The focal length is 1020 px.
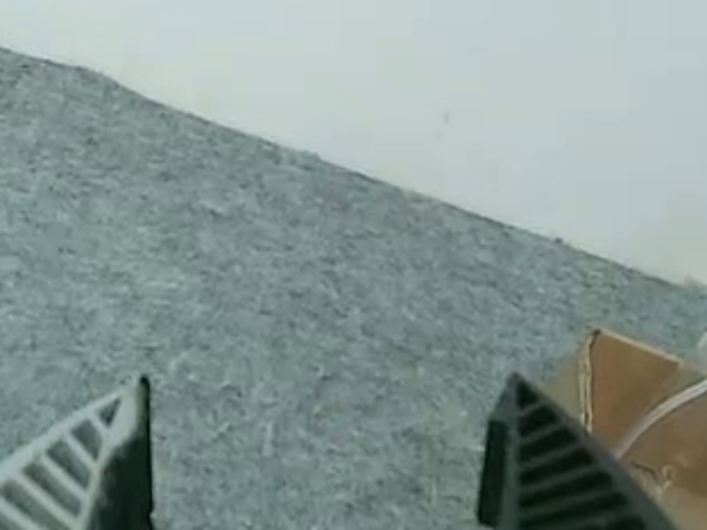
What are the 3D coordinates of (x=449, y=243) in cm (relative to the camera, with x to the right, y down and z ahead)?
(4.4, -1.0, 47.1)

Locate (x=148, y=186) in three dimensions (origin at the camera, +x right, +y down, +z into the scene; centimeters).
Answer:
(-8.5, -3.3, 42.0)

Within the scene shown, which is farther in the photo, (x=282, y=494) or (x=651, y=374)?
(x=651, y=374)

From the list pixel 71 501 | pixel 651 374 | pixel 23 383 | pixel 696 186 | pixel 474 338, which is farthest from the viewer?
pixel 696 186

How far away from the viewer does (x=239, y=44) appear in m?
0.455

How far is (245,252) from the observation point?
412mm

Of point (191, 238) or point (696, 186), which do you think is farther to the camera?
point (696, 186)

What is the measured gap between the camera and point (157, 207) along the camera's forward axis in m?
0.412

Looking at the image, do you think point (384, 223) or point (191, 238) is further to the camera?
point (384, 223)

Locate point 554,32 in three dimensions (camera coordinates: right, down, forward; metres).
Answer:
(0.085, -0.099, 0.444)

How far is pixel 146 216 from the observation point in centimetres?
40.6

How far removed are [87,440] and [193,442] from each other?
22.3 centimetres

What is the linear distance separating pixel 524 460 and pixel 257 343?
10.55 inches

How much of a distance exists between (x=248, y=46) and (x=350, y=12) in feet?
0.160

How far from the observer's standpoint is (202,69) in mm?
464

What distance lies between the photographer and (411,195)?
49.1cm

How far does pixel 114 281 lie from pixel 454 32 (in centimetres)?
18.5

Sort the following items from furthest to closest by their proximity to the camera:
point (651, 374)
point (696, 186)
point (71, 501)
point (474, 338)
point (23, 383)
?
point (696, 186)
point (474, 338)
point (651, 374)
point (23, 383)
point (71, 501)

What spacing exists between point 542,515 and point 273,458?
24.0 cm

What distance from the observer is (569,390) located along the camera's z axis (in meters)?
0.358

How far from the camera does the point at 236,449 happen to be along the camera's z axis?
13.13 inches

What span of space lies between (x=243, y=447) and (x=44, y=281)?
9.4 cm

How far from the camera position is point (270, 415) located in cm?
35.0
